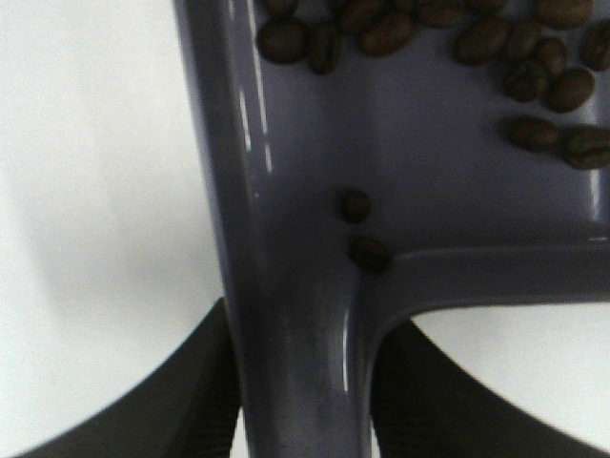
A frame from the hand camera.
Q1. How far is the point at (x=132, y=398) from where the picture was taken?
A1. approx. 0.075 metres

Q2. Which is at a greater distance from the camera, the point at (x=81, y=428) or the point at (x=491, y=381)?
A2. the point at (x=491, y=381)

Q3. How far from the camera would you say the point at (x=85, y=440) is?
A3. approx. 0.063 metres

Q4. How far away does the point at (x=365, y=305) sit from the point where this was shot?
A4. approx. 0.125 metres

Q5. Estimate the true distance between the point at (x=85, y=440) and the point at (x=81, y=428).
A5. approx. 0.004 metres

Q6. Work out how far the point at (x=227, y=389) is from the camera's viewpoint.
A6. approx. 0.100 metres

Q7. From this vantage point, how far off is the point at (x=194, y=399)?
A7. approx. 0.074 metres

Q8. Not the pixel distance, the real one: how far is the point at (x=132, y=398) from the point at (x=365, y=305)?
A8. approx. 0.066 metres

